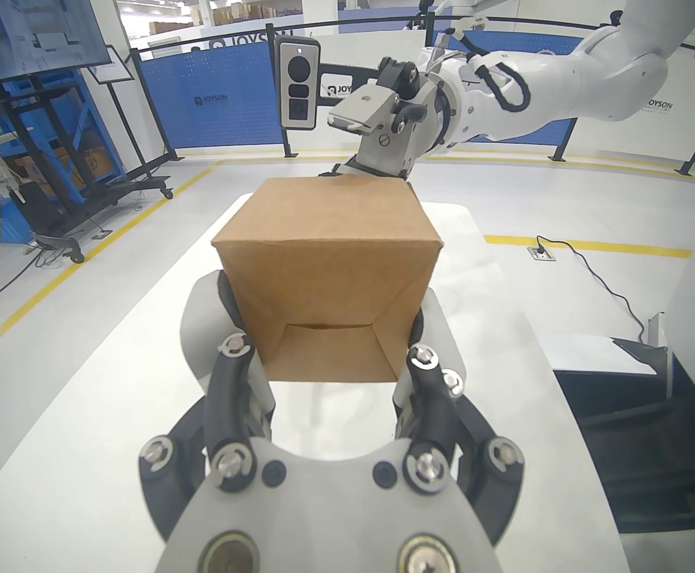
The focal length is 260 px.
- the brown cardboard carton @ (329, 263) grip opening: 7.5 centimetres.
